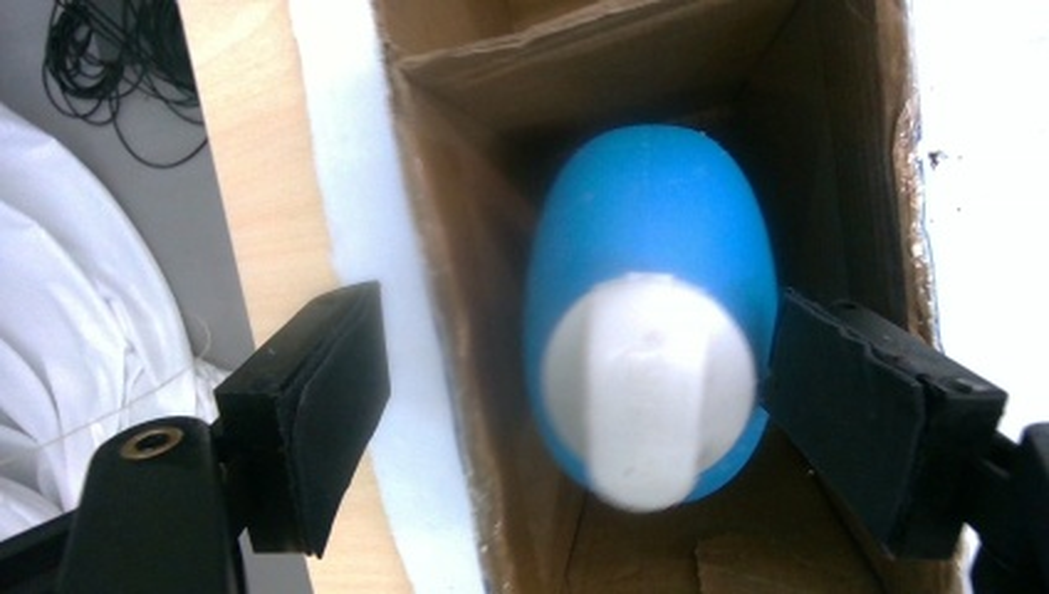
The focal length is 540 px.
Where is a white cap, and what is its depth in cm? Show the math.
Pixel: (649, 377)
Edges: (569, 311), (718, 459)
Size in pixels = sqrt((718 - 569)**2 + (459 - 311)**2) = 210 px
Actual size ~ 3.2 cm
Distance from the camera = focal length * actual size / size in pixels = 540 * 3.2 / 210 = 8.2 cm
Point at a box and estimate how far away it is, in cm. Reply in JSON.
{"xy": [523, 73], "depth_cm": 12.7}
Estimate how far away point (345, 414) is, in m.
0.084
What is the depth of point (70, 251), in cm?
111.7
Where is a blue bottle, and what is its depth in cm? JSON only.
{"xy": [649, 300], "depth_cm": 8.1}
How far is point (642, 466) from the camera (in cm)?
7.7
